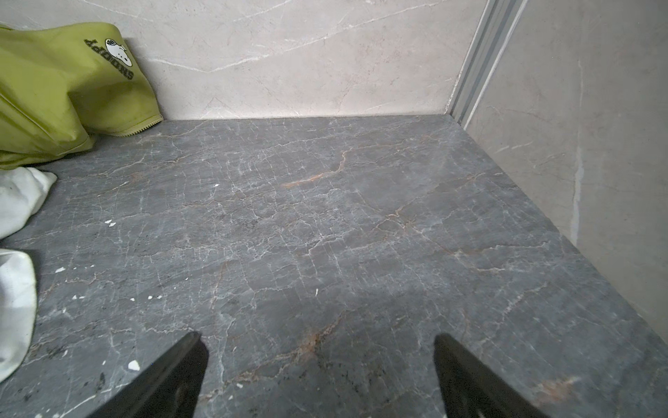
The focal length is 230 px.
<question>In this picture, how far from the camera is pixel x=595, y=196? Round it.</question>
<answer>~10 in</answer>
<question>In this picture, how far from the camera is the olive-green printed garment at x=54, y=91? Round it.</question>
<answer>~11 in</answer>
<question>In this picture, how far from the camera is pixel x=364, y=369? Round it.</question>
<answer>~6 in</answer>
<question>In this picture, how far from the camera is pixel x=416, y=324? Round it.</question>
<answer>~7 in</answer>
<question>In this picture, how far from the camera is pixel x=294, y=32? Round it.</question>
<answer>~14 in</answer>
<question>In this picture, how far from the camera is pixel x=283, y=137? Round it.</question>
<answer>~14 in</answer>
